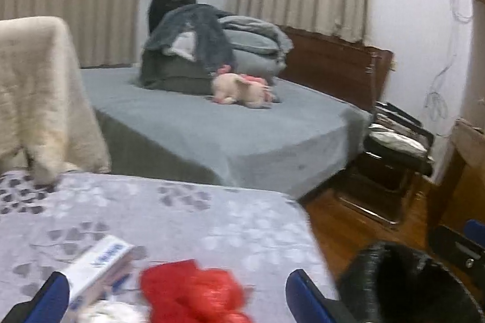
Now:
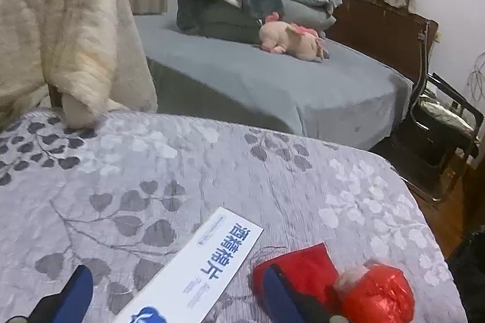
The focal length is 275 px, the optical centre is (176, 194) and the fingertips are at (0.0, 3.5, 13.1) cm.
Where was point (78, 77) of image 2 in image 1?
[42, 150]
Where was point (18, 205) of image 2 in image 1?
[4, 236]
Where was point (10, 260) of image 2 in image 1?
out of view
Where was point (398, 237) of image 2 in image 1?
[272, 255]
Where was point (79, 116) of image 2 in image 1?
[44, 176]
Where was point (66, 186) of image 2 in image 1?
[34, 225]
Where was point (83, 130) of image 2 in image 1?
[47, 186]
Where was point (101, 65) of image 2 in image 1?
[58, 141]
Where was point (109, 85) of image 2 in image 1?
[64, 154]
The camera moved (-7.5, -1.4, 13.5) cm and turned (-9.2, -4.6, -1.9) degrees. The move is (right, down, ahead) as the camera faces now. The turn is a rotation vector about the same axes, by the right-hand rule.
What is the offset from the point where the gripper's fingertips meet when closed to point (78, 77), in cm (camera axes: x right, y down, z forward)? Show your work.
In image 1: (42, 150)
Lens distortion: too large to triangulate
Depth ≈ 28.4 cm
Right of the camera ≈ -11.5 cm
Down from the camera ≈ -13.6 cm
Offset = (right, down, depth) - fingertips = (-11.5, -13.6, 28.4) - (0.0, 3.5, 13.1) = (-11.5, -17.1, 15.3) cm
Would closing now pinch that exact spot? no
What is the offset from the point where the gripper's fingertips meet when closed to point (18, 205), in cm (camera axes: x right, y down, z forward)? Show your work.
In image 1: (4, 236)
Lens distortion: too large to triangulate
Depth ≈ 22.4 cm
Right of the camera ≈ -14.6 cm
Down from the camera ≈ 1.0 cm
Offset = (right, down, depth) - fingertips = (-14.6, 1.0, 22.4) - (0.0, 3.5, 13.1) = (-14.6, -2.5, 9.3) cm
Would closing now pinch that exact spot? no
